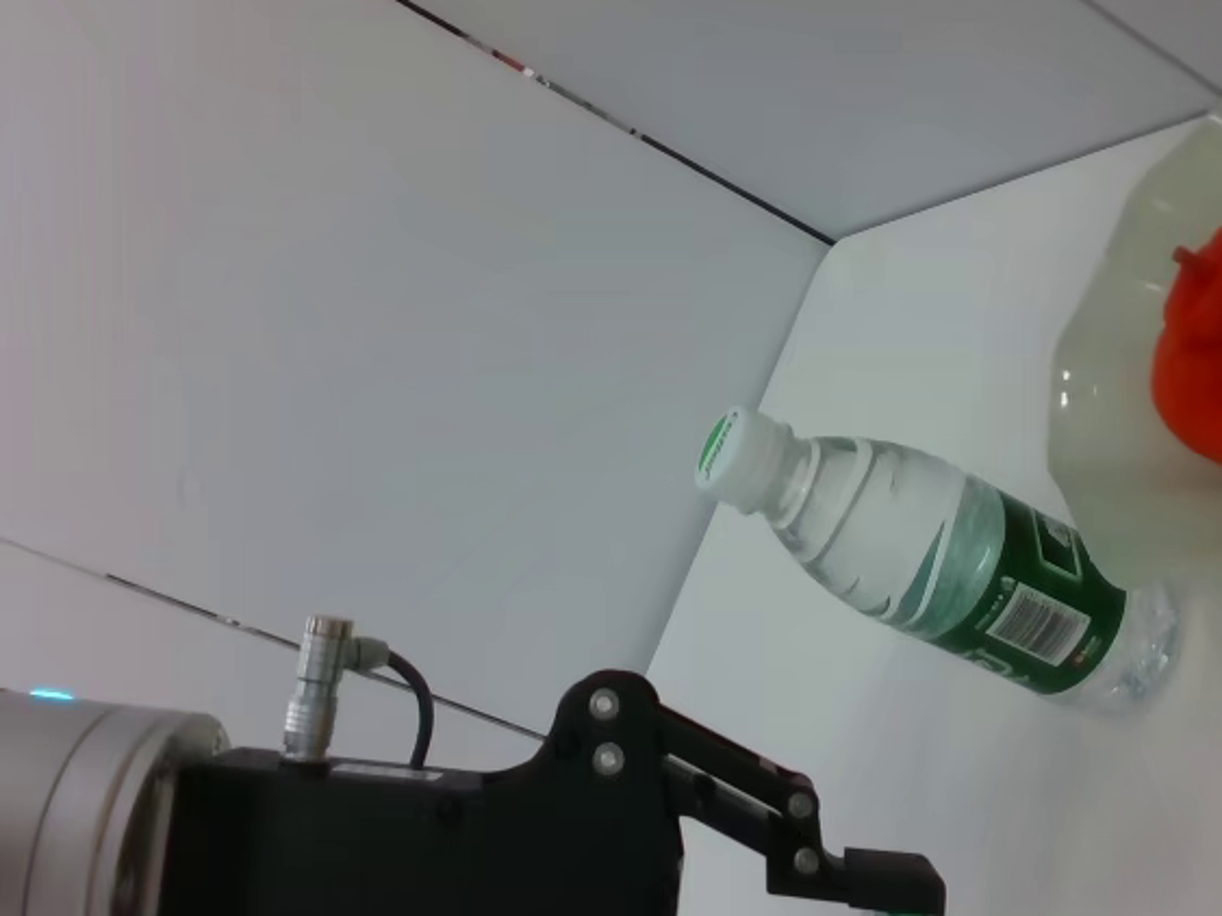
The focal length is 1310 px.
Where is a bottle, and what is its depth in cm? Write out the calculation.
Location: (923, 545)
Edge pixels: (709, 440), (1167, 670)
Apparent size = sqrt((1167 - 709)**2 + (670 - 440)**2) = 513 px
Actual size ~ 18.2 cm
Depth = focal length * actual size / apparent size = 1310 * 18.2 / 513 = 46.5 cm
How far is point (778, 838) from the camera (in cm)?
27.8
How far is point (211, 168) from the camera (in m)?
0.817
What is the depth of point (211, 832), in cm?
24.1
